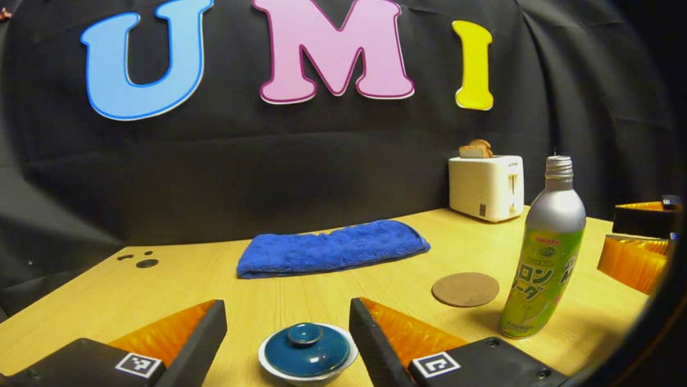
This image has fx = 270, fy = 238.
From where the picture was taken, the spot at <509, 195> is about fifty-six centimetres away.
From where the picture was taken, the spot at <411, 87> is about sixty centimetres away.
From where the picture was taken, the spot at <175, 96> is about forty-one centimetres away.
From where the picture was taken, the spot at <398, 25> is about fifty-five centimetres away.
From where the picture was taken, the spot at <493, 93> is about seventy centimetres away.
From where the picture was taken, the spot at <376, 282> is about thirty-eight centimetres away.
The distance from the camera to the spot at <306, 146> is fifty-six centimetres.
